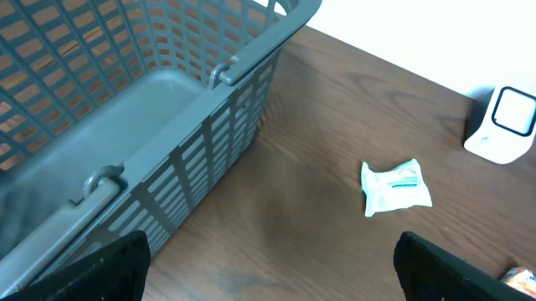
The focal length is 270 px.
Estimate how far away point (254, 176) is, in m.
0.45
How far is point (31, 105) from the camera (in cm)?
35.1
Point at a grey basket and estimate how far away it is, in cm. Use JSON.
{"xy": [136, 75], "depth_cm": 47.9}
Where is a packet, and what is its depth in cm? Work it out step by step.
Location: (395, 188)
Edge pixels: (362, 190), (423, 179)
Size in the image = √((423 − 362)² + (190 − 179)²) = 62 px
Actual size ≈ 10.5 cm
Distance from the camera = focal length × actual size / size in the image = 270 × 10.5 / 62 = 45.7 cm
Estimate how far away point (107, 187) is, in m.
0.14
